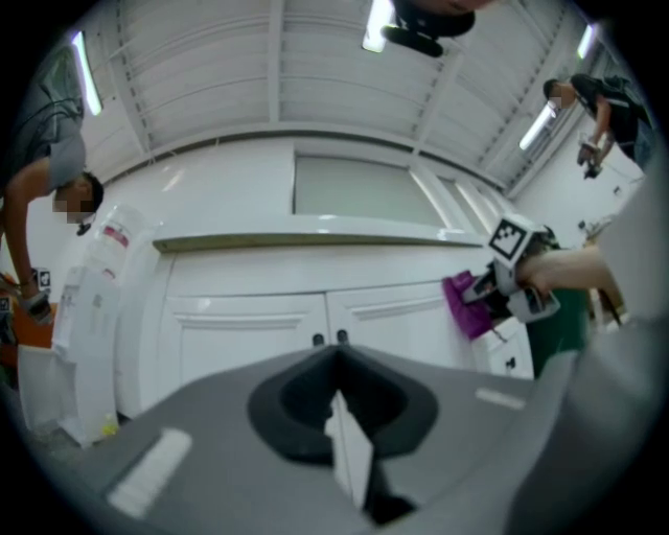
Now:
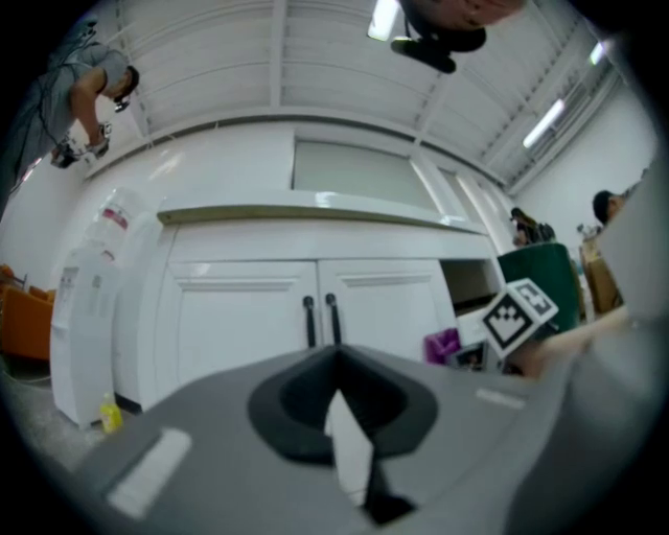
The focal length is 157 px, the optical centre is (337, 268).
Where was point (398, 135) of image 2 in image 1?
[397, 146]
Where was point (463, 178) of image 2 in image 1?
[463, 185]
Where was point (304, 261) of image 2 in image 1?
[311, 294]
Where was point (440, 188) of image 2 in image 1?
[441, 197]
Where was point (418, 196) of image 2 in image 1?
[421, 209]
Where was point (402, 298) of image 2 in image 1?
[414, 326]
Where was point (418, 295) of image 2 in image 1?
[430, 321]
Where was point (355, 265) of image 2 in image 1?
[364, 295]
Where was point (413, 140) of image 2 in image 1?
[411, 150]
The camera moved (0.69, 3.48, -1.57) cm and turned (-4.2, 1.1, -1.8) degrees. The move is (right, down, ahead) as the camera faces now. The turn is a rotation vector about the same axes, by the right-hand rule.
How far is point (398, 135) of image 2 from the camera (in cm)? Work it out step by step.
Match in image 1: (397, 146)
Lens distortion: too large to triangulate
Depth by eye: about 176.1 cm
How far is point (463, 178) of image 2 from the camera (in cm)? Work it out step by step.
Match in image 1: (463, 185)
Lens distortion: too large to triangulate
Depth by eye: about 203.7 cm
